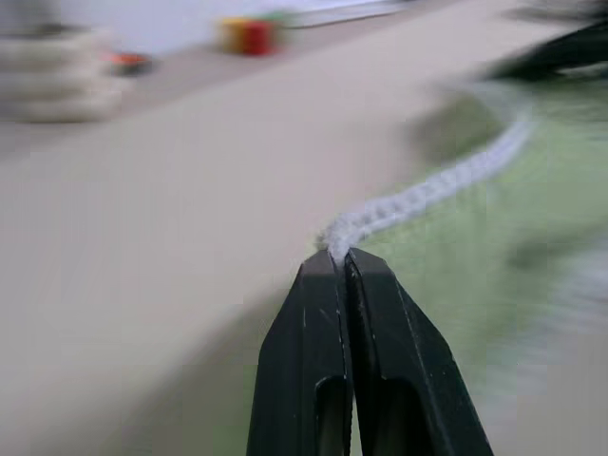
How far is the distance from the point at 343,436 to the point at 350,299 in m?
0.026

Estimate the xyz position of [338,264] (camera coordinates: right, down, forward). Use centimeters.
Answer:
(0.8, 0.7, 9.1)

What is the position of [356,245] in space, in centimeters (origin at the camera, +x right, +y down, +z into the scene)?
(1.6, 0.4, 11.9)

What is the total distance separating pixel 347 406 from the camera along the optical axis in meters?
0.061

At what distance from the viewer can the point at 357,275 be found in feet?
0.252

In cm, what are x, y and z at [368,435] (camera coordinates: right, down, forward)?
(1.1, 3.5, 6.5)

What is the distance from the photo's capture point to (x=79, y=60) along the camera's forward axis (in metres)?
0.355

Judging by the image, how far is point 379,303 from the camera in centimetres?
7.0

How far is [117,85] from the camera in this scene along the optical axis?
16.19 inches

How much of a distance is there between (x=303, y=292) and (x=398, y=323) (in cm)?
1.9

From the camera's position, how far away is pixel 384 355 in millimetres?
62

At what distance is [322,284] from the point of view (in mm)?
76

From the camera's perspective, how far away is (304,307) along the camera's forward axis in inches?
2.77

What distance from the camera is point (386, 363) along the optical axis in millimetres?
61
